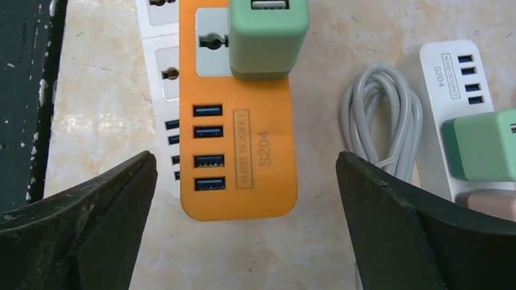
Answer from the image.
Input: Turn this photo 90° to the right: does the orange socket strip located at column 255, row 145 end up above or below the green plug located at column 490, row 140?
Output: Above.
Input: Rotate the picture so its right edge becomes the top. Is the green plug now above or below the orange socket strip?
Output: Above.
